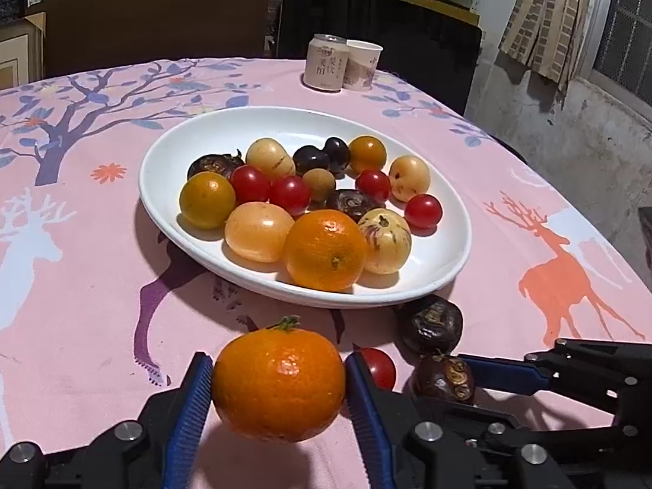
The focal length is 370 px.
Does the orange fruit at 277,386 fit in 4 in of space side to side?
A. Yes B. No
A
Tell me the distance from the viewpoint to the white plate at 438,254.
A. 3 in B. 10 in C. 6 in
B
